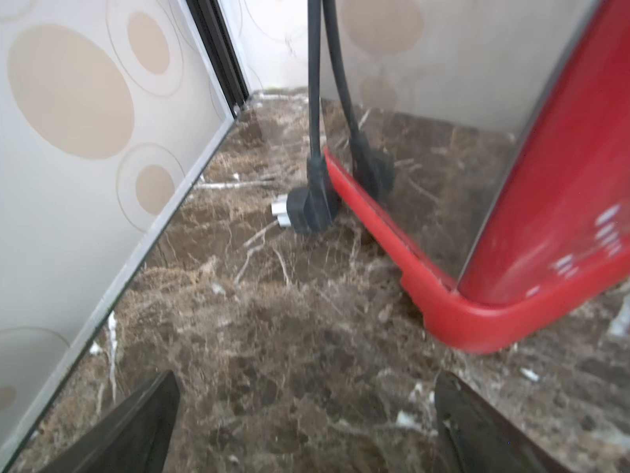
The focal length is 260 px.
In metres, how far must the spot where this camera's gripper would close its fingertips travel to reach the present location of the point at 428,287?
0.081

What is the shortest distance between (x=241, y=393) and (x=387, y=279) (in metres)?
0.116

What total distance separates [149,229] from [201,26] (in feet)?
0.906

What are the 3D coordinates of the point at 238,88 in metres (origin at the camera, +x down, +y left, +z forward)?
(-0.227, 0.126, 0.429)

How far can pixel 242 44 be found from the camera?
15.70 inches

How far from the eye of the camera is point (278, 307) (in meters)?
0.188

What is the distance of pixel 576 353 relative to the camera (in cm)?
14.5

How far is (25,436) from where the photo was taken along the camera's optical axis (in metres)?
0.210

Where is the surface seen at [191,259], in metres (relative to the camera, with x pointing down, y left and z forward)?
(0.019, 0.110, 0.228)

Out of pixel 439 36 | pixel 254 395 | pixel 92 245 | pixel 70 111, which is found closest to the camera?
pixel 439 36

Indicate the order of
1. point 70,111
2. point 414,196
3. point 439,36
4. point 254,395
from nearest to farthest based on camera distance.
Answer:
point 439,36 → point 414,196 → point 254,395 → point 70,111

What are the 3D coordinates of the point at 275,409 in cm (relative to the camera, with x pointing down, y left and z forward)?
(9.4, 2.3, 15.2)

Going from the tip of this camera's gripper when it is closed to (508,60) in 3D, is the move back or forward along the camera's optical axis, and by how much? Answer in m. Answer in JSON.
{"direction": "back", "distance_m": 0.026}

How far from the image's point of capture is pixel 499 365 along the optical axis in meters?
0.147

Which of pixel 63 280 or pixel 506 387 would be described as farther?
pixel 63 280

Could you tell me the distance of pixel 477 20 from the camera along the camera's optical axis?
0.073 metres

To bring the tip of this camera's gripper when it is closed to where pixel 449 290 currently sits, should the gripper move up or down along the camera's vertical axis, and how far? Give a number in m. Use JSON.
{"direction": "up", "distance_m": 0.025}

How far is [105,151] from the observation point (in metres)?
0.265

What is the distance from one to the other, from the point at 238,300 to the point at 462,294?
14.6cm

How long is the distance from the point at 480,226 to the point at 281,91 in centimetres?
36.8

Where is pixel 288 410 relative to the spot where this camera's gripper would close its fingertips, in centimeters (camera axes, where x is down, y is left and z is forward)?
(4.3, 1.1, 5.5)

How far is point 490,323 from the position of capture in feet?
0.420

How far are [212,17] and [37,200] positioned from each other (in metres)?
0.304

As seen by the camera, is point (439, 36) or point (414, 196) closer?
point (439, 36)

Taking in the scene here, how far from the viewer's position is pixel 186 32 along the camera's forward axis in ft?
1.168

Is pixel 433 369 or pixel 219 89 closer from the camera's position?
pixel 433 369

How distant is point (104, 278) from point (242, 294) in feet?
0.609
